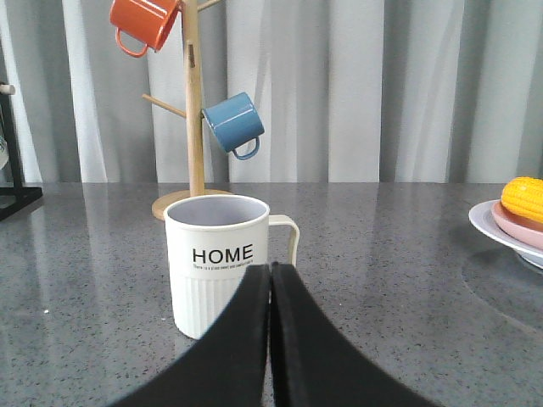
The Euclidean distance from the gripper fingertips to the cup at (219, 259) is 181 mm.
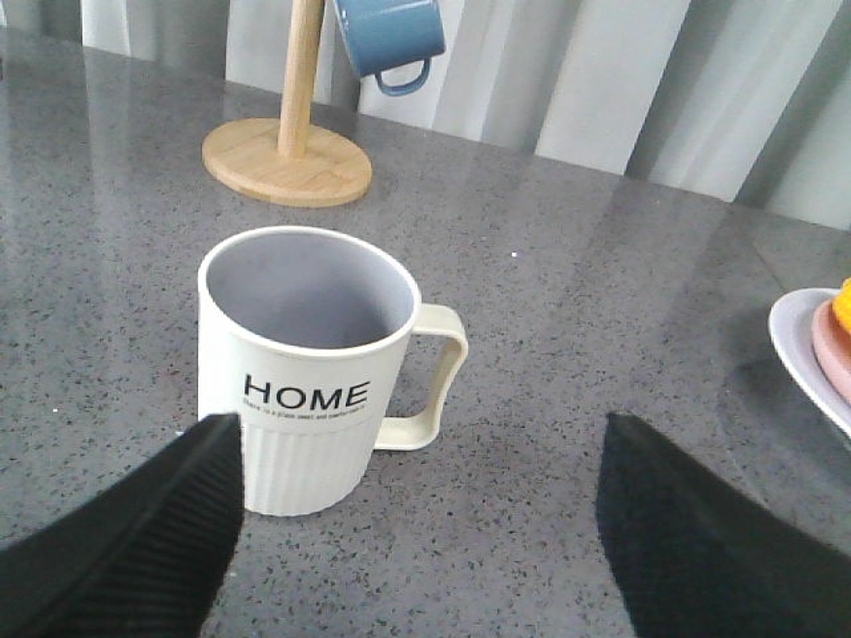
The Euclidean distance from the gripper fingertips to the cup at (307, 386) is 113 mm.
